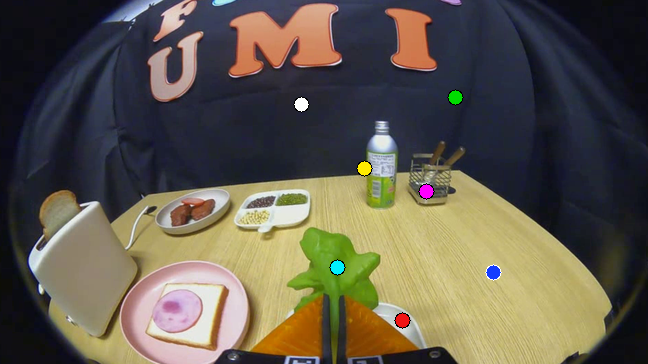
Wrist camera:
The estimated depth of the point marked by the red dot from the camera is 7.0 inches.
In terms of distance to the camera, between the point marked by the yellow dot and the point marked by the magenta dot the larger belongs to the point marked by the yellow dot.
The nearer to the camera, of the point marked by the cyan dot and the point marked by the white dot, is the point marked by the cyan dot.
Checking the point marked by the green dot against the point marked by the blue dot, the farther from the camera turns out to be the point marked by the green dot.
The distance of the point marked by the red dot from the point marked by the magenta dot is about 13.7 inches.
